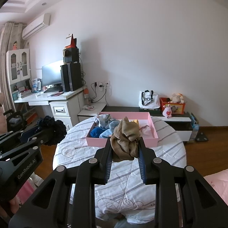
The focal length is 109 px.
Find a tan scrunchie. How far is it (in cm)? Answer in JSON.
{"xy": [125, 140], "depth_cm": 10.0}
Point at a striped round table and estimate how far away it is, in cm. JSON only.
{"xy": [83, 140], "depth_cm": 45.4}
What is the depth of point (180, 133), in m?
1.271
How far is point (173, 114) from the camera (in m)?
1.350
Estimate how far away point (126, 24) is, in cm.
113.4
